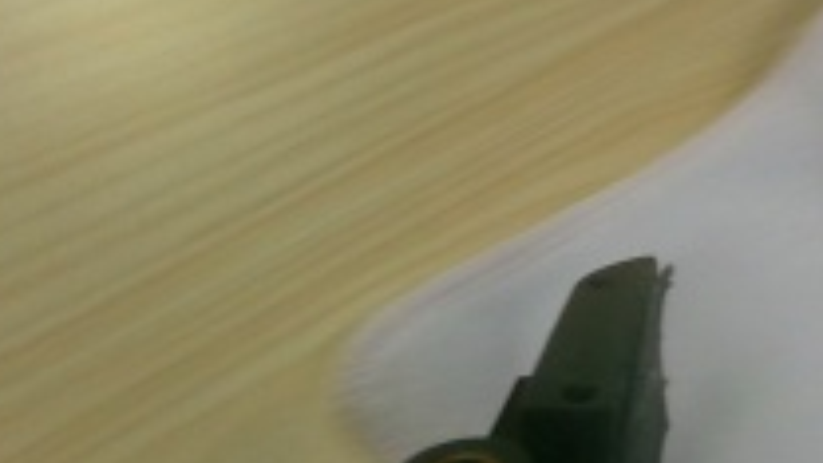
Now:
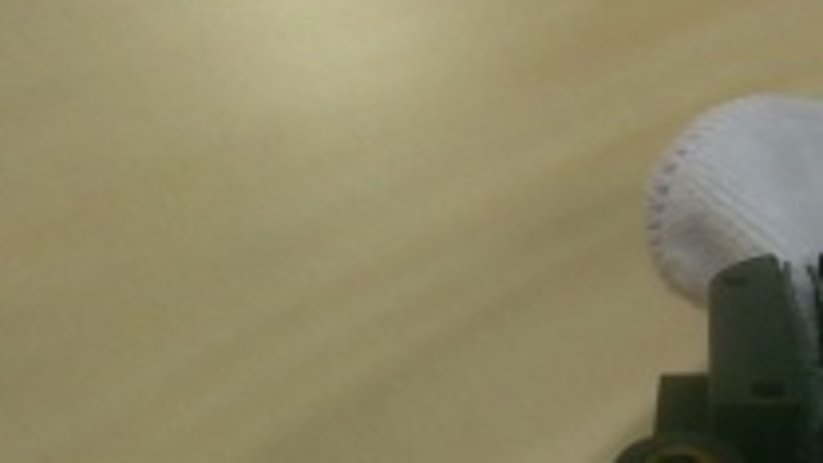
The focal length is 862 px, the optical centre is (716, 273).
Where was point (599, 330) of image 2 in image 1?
[65, 109]
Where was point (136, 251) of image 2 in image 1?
out of view
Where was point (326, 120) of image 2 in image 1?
out of view
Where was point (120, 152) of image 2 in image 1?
out of view
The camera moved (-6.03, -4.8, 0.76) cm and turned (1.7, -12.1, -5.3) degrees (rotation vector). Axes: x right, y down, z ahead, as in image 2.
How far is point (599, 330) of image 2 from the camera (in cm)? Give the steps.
Match in image 1: (65, 109)
Lens distortion: too large to triangulate
Depth by eye ≈ 17.9 cm
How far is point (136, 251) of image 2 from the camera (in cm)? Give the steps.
Match in image 1: out of view, so can't triangulate
Depth by eye ≈ 17.0 cm
